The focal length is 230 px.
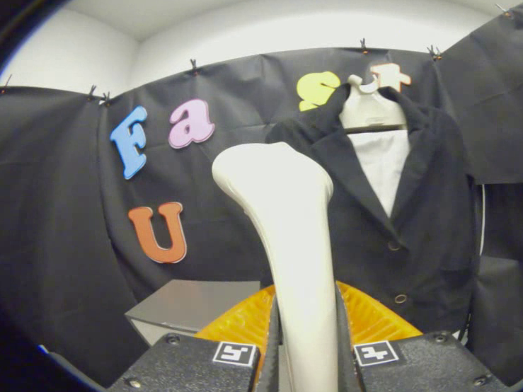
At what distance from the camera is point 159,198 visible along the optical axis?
0.856m

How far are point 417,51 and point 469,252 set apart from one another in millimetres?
1186

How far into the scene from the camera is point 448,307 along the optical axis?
0.895ft

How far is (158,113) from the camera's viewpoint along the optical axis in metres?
0.841

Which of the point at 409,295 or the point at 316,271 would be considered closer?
the point at 316,271

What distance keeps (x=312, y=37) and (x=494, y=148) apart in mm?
985

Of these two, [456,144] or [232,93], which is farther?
[232,93]

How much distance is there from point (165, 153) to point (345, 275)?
0.805m

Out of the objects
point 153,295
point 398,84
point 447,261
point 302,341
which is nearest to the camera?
point 302,341

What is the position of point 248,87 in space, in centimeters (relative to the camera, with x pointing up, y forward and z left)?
(49.1, 81.4, 7.2)

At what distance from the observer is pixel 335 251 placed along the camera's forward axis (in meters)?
0.347

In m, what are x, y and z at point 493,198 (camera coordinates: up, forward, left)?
(-0.017, 0.600, -0.994)

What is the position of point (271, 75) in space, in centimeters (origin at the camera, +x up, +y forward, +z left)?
(56.4, 81.3, -1.3)

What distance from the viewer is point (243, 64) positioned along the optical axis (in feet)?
2.634

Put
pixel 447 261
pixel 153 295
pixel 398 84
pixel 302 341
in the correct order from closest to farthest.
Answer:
pixel 302 341
pixel 447 261
pixel 153 295
pixel 398 84

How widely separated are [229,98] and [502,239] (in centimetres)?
136.5

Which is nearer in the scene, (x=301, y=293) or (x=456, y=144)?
(x=301, y=293)

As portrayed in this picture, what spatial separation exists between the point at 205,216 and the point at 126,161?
1.503ft

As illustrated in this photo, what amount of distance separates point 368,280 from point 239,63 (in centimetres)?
97.2

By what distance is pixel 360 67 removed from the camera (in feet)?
2.649

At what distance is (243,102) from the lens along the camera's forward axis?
82.3 cm

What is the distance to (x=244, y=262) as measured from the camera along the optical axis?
840mm

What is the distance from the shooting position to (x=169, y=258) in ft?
2.851
